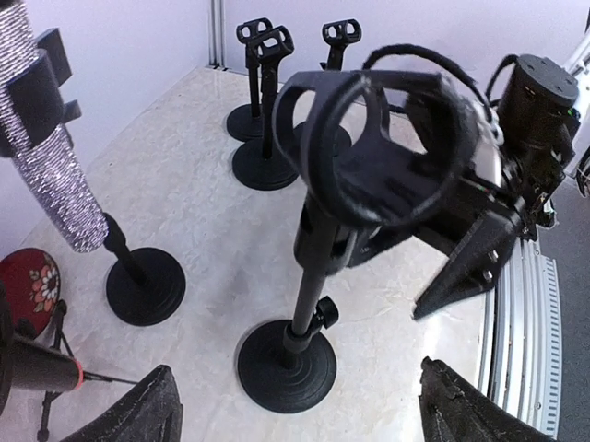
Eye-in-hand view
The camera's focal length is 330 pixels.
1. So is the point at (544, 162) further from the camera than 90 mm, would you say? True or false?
true
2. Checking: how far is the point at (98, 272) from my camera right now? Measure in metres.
Maybe 0.395 m.
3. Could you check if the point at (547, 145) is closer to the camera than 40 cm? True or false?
true
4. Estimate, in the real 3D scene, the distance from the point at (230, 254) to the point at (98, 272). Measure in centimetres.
Close to 19.3 cm.
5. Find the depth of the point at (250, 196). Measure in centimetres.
50.0 cm from the camera.
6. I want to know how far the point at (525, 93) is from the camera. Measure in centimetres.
Looks like 19.2 cm.
